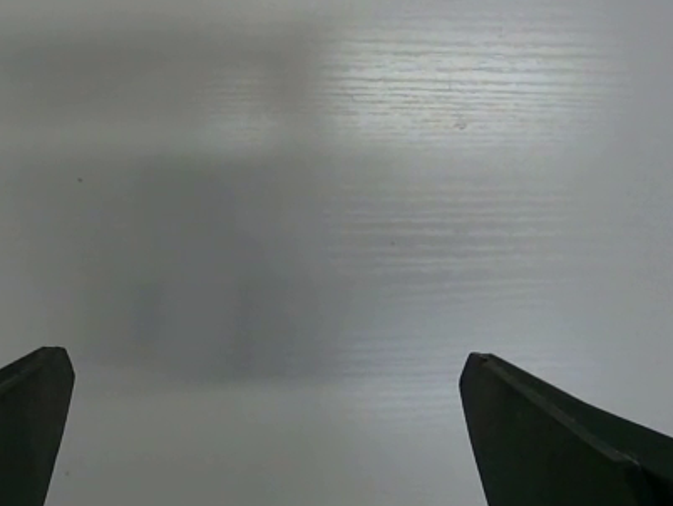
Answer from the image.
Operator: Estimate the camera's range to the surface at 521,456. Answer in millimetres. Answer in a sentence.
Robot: The surface at 521,456 is at a depth of 116 mm.
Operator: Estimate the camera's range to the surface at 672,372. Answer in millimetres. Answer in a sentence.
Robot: The surface at 672,372 is at a depth of 294 mm.
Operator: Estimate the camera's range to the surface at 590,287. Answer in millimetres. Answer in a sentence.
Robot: The surface at 590,287 is at a depth of 282 mm.
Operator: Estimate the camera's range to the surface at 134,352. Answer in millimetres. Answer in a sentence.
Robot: The surface at 134,352 is at a depth of 277 mm.
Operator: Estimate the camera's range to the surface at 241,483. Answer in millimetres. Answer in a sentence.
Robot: The surface at 241,483 is at a depth of 295 mm.
